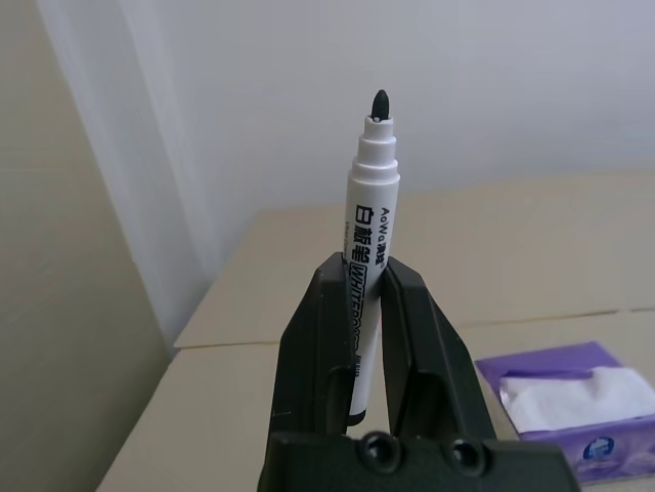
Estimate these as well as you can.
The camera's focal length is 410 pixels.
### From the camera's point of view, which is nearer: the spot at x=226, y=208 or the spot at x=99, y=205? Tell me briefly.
Should be the spot at x=99, y=205.

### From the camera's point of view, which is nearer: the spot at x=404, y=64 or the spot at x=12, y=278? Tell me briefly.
Should be the spot at x=12, y=278.

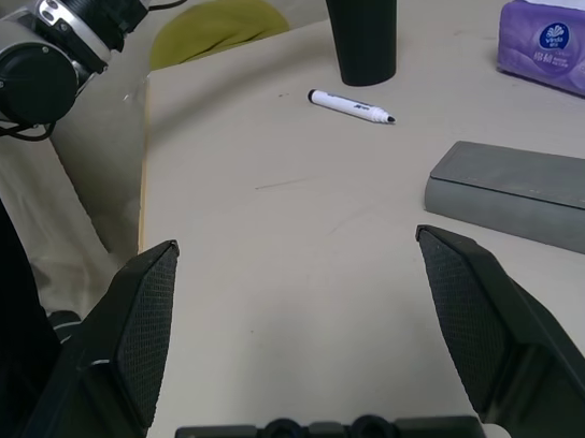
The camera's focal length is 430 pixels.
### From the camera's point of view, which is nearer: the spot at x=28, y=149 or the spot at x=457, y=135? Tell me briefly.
Should be the spot at x=457, y=135.

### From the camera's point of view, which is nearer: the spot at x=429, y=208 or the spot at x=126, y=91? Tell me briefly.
Should be the spot at x=429, y=208.

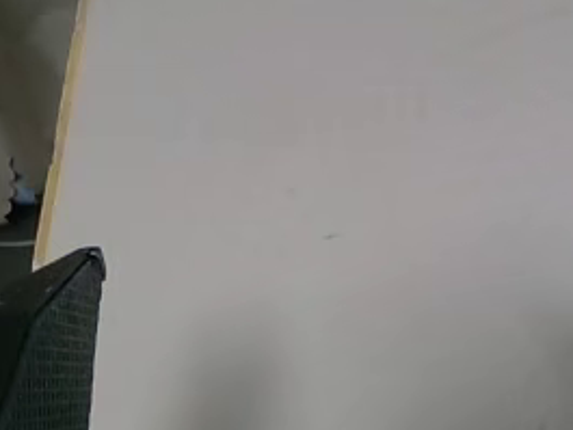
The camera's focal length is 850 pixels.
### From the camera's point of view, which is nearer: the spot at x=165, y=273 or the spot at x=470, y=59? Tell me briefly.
Should be the spot at x=165, y=273.

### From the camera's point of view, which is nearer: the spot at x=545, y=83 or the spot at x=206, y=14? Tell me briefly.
Should be the spot at x=545, y=83.

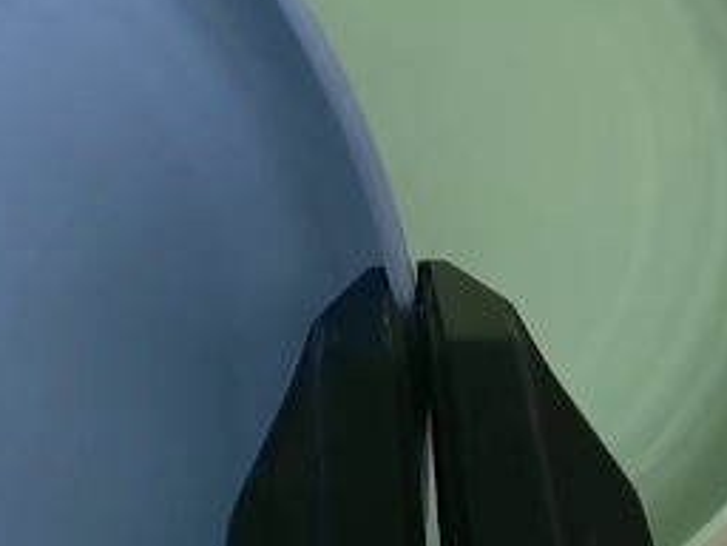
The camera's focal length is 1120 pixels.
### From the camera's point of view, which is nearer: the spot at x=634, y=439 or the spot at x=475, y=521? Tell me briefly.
Should be the spot at x=475, y=521.

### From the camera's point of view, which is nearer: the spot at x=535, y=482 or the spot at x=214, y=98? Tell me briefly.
Should be the spot at x=535, y=482.

